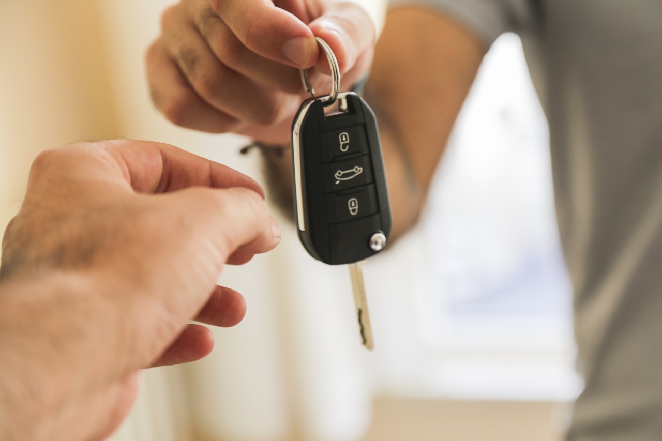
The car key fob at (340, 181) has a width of 39 mm.
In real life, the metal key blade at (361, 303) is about 39 mm long.
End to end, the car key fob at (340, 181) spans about 72 mm.
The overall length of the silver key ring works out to 27 mm.
